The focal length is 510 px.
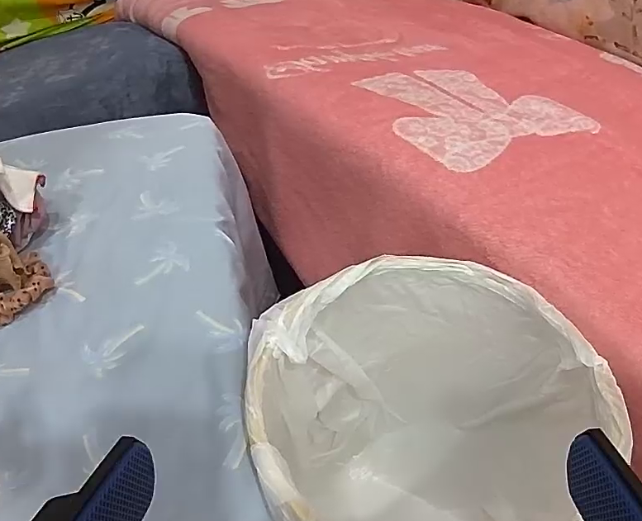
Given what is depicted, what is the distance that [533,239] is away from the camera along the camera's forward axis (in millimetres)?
383

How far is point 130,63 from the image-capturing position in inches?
32.34

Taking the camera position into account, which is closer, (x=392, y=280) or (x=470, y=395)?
(x=392, y=280)

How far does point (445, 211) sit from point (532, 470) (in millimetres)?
233

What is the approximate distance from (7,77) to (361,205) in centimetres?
77.6

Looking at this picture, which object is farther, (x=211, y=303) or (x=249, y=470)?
(x=211, y=303)

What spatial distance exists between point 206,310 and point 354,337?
0.402 feet

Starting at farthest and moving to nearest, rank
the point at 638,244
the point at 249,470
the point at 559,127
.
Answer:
1. the point at 559,127
2. the point at 638,244
3. the point at 249,470

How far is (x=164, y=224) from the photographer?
44.4 cm

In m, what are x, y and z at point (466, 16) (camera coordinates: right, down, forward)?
(0.282, -0.500, 0.923)

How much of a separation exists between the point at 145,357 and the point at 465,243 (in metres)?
0.26

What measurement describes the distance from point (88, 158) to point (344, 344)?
0.36 meters

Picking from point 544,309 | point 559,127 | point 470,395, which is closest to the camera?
point 544,309

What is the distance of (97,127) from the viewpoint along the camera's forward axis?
59.5cm

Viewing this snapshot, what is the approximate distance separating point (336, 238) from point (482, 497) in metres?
0.32

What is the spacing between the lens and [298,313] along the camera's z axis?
34.8cm

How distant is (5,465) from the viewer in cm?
26.0

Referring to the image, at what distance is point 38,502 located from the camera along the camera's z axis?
245 mm

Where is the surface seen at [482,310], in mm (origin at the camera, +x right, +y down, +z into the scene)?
(129, 39, 397)

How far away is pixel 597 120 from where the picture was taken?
571 millimetres

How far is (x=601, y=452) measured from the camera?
90 millimetres

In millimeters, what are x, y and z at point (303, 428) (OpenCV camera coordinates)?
(-16, 138, 406)

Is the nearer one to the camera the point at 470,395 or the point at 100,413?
the point at 100,413
